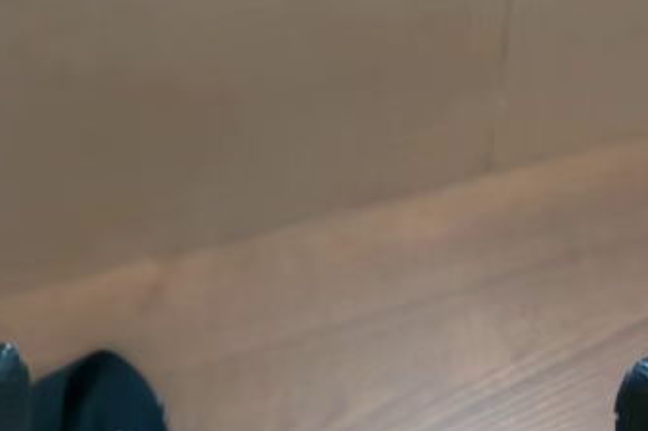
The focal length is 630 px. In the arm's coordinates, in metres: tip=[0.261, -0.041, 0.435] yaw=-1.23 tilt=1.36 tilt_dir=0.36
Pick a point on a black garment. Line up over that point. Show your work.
Black garment: pixel (106, 428)
Where the gripper would land: below the picture
Gap right in the picture: about -0.184 m
Gap up in the picture: about 0.183 m
Picture right, in the arm's axes = (cos(yaw), sin(yaw)) = (cos(-1.23), sin(-1.23)) = (0.334, -0.942)
Picture up, in the arm's axes = (-sin(yaw), cos(yaw)) = (0.942, 0.334)
Move = gap right * picture right + gap up * picture up = -0.184 * (0.334, -0.942) + 0.183 * (0.942, 0.334) = (0.111, 0.234) m
Target = tip + move = (0.261, -0.041) + (0.111, 0.234) = (0.372, 0.193) m
Distance to move = sqrt(0.111^2 + 0.234^2) = 0.259 m
Lined up already (within 0.02 m)? 0.259 >= 0.02, so no
